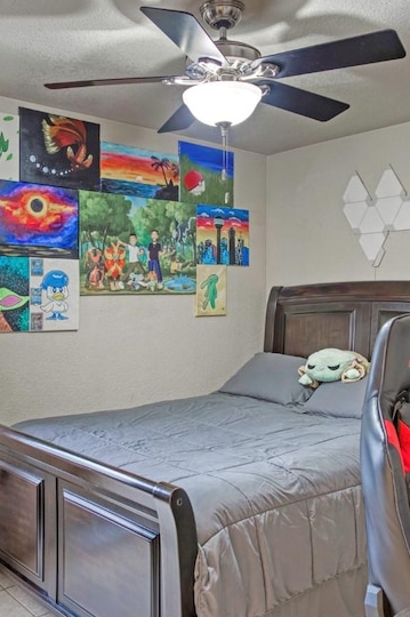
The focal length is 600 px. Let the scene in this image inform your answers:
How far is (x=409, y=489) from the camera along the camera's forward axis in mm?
1426

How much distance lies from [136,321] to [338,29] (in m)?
2.15

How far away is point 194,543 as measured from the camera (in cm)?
189

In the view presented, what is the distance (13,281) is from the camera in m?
3.38

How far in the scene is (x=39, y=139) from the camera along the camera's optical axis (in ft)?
11.4

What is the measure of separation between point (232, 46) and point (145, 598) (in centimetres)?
201

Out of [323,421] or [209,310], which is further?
[209,310]

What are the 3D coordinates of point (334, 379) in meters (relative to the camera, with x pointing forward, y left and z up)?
(3.77, -0.81, -0.45)

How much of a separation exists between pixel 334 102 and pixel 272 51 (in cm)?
40

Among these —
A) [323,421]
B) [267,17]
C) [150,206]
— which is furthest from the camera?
[150,206]

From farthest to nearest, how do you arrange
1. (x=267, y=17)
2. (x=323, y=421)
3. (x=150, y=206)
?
(x=150, y=206), (x=323, y=421), (x=267, y=17)

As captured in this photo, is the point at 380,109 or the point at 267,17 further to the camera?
the point at 380,109

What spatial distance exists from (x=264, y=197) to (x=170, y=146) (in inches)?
38.7

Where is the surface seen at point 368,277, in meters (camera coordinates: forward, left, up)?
(4.15, -1.13, 0.22)

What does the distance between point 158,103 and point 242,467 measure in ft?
7.07

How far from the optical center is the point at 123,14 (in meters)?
2.38

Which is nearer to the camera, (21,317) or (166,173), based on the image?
(21,317)

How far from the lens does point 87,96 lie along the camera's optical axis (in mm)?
3351

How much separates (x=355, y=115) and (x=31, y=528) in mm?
2978

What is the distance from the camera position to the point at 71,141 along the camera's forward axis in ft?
11.9

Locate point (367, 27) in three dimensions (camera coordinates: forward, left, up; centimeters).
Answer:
(253, -68, 118)

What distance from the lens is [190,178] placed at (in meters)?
4.26

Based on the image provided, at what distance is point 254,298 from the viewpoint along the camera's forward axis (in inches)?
186
